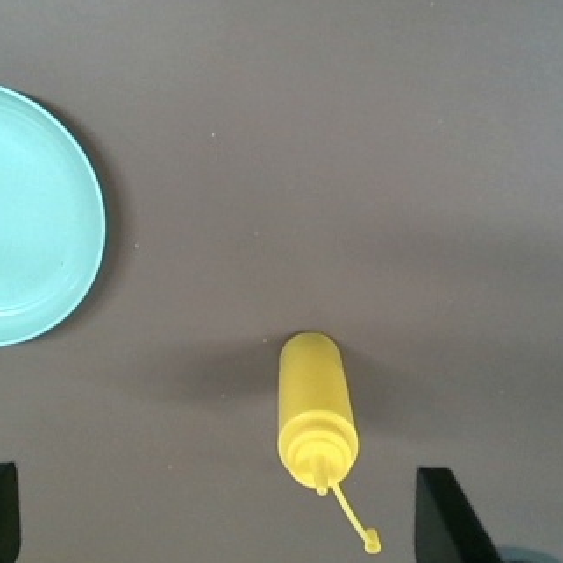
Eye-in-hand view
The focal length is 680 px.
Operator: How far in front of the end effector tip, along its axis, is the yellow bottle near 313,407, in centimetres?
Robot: 23 centimetres more.
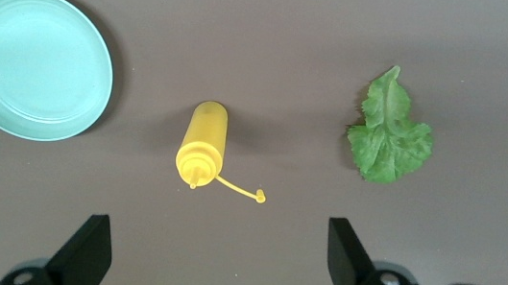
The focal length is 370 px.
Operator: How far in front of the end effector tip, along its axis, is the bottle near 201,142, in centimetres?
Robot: 22 centimetres more.
